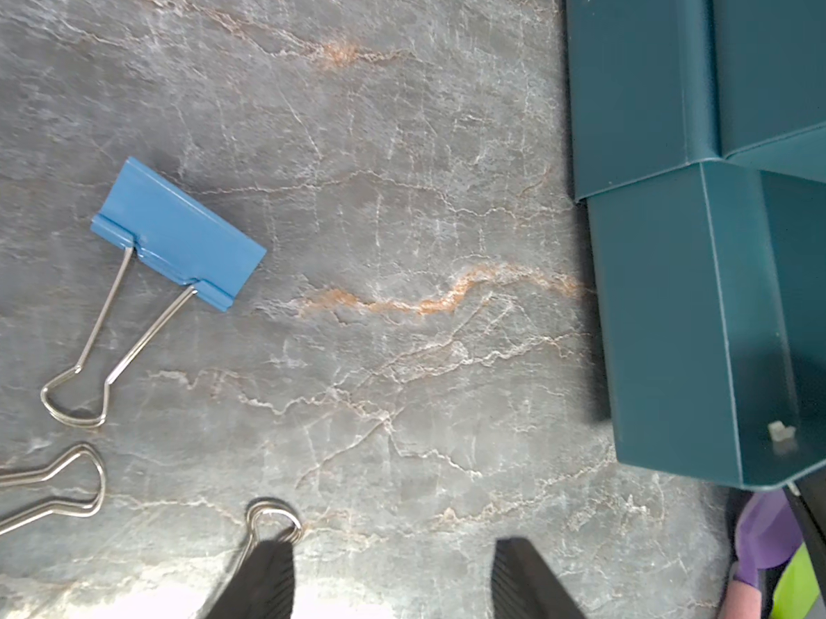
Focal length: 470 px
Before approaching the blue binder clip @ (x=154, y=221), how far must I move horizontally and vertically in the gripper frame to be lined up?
left 7.7 centimeters / up 3.9 centimeters
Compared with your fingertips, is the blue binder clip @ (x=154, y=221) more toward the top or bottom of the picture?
top
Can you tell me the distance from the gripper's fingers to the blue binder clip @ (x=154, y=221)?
~12.4 centimeters
